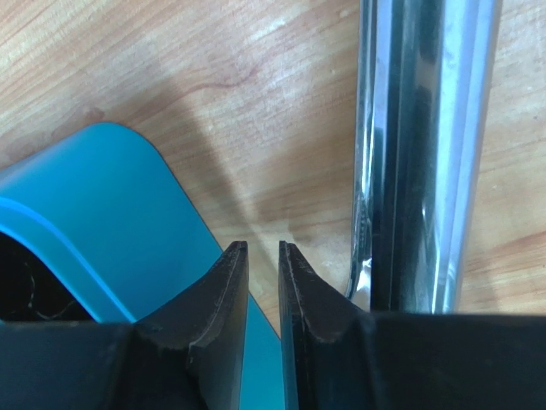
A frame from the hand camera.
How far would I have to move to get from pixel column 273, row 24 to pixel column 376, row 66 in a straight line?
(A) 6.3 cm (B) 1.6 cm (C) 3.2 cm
C
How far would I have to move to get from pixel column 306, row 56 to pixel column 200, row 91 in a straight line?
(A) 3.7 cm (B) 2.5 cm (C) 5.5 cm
A
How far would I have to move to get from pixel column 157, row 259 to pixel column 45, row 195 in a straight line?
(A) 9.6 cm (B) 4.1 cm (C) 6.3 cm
B
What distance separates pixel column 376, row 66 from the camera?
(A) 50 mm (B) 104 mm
B
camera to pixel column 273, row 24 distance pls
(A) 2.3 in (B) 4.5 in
B
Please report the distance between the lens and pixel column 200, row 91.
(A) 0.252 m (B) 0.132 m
B
